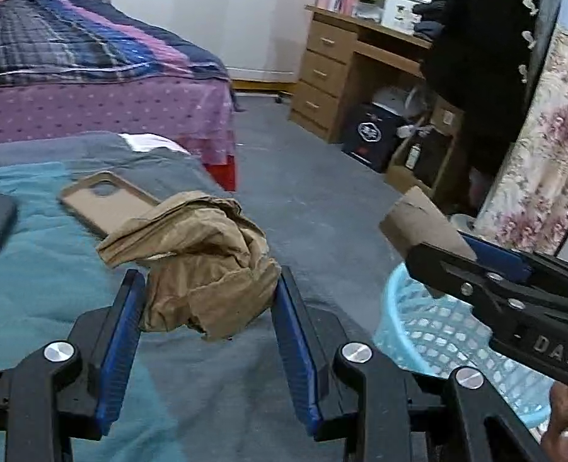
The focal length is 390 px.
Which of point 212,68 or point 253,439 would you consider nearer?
point 253,439

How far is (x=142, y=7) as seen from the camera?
188.7 centimetres

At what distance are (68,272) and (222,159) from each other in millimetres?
850

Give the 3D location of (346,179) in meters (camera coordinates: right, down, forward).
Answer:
(0.300, -0.237, 1.830)

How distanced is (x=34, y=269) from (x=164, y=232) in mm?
233

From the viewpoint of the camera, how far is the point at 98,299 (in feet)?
0.906

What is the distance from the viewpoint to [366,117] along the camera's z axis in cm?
201.2

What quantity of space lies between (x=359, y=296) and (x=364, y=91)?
1377 millimetres

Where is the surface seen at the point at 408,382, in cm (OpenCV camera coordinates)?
(2.7, 3.2, 7.6)

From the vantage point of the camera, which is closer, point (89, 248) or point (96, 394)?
point (96, 394)

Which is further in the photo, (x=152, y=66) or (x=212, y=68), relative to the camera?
(x=212, y=68)

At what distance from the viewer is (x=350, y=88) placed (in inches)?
80.29

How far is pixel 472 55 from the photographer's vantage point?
1285 mm

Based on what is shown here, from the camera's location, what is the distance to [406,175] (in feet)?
6.095

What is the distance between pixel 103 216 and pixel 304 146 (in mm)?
1796

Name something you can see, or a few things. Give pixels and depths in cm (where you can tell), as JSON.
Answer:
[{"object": "light blue mesh basket", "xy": [440, 332]}, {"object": "crumpled brown paper wad", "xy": [200, 266], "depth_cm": 11.9}, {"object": "cardboard tube", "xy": [420, 227], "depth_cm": 18.7}, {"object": "tan phone case", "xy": [104, 201], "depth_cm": 37.0}]

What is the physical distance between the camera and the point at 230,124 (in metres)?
1.069

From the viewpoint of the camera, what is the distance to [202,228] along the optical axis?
11.6 centimetres
